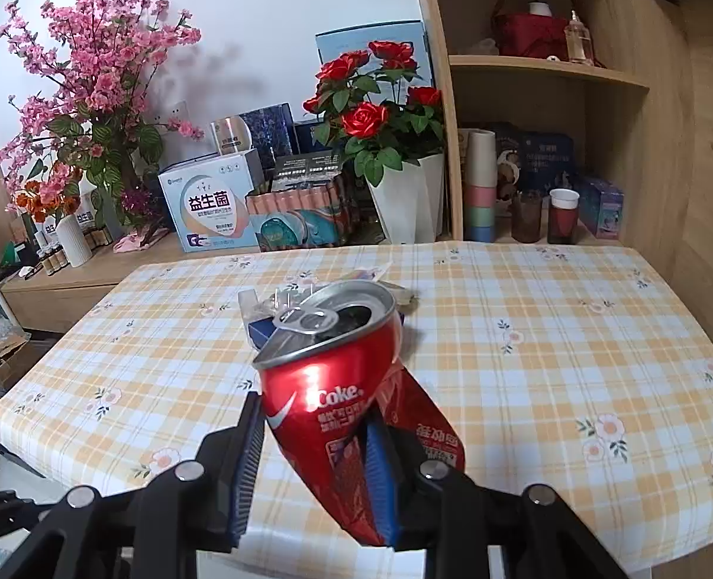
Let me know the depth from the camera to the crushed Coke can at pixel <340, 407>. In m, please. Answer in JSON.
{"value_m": 0.096}
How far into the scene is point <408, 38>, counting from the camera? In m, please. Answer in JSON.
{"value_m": 0.727}
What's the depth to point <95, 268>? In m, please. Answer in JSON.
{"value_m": 1.014}
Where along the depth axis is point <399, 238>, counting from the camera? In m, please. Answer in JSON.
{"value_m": 0.751}
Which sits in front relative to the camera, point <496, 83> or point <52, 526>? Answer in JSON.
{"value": "point <52, 526>"}
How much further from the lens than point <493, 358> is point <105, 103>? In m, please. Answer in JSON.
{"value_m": 0.348}
